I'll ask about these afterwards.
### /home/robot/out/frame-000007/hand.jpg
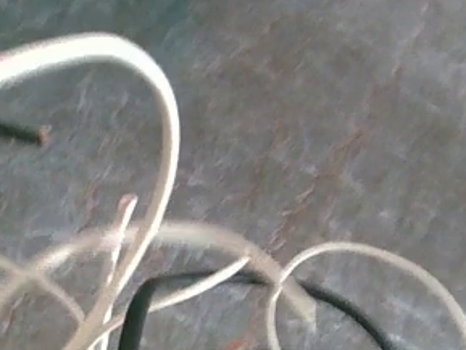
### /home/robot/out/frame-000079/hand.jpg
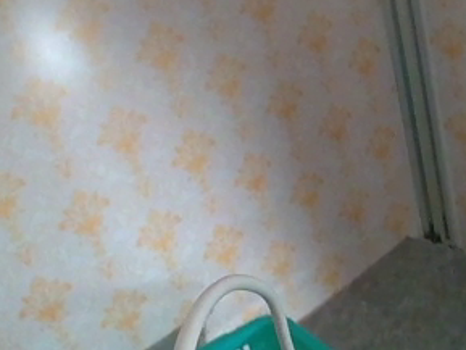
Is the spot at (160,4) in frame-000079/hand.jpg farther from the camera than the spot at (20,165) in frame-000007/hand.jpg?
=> Yes.
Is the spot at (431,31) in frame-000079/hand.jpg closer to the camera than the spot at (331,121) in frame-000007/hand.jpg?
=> No.
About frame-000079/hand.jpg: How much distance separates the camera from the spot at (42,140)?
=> 59.7 cm.
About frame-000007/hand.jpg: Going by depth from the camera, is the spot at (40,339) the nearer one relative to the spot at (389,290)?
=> Yes.
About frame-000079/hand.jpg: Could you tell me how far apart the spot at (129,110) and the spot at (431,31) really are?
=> 42.9 cm.
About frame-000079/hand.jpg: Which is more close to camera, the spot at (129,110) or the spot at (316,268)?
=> The spot at (129,110).
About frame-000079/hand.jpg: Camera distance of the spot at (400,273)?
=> 88.7 cm.
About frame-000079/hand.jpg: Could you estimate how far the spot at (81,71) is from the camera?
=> 60.9 cm.
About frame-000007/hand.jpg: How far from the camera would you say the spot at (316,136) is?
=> 24.4 cm.
